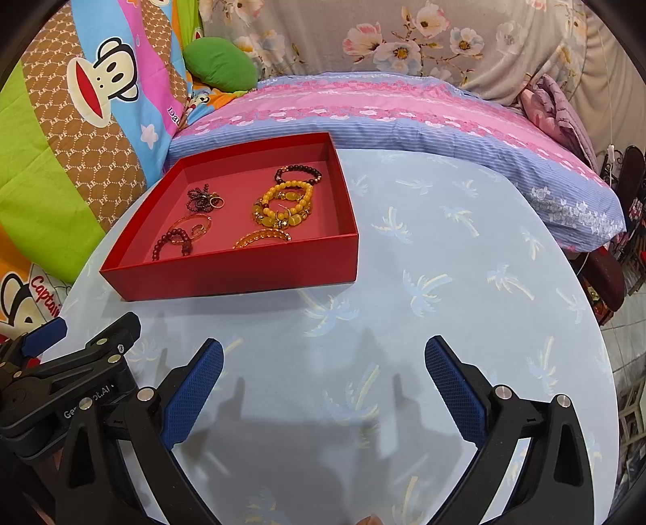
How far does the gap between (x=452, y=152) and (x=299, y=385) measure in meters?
0.455

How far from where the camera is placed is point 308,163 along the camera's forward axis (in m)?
0.351

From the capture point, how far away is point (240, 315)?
0.623 feet

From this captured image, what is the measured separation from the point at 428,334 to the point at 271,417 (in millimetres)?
123

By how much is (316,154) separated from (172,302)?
280mm

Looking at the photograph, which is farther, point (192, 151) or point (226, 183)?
point (192, 151)

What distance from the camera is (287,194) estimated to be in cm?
28.3

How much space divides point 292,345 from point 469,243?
198 mm

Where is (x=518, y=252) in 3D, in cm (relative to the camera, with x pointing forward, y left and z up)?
(21.3, -21.3, 2.1)

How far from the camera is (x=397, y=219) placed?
0.252m

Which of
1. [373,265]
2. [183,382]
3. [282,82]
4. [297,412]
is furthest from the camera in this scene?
[282,82]

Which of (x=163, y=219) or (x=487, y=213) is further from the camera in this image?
(x=163, y=219)

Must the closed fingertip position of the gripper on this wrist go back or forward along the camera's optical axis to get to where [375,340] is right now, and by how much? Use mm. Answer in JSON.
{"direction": "forward", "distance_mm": 40}

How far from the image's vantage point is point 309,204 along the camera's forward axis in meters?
0.267

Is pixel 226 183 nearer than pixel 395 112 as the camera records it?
Yes

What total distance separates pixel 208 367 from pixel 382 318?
129 mm

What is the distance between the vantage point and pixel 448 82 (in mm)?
816

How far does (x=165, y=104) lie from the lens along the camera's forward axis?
16.07 inches

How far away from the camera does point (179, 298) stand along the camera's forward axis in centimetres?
20.3

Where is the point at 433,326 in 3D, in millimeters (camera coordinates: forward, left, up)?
(172, -81, -41)

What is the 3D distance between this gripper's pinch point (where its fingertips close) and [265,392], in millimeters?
62

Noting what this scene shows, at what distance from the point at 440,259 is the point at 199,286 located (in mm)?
214

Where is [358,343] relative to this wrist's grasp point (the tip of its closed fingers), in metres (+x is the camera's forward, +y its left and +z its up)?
(0.040, -0.023, -0.013)

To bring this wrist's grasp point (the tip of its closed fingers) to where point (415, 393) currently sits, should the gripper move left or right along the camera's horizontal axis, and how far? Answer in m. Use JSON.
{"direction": "right", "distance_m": 0.058}

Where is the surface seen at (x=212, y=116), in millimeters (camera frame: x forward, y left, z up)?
(545, 307, 429)

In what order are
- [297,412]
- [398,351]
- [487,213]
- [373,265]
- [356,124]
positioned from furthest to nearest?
[356,124]
[487,213]
[373,265]
[398,351]
[297,412]

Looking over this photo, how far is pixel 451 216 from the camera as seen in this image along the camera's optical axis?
254 millimetres
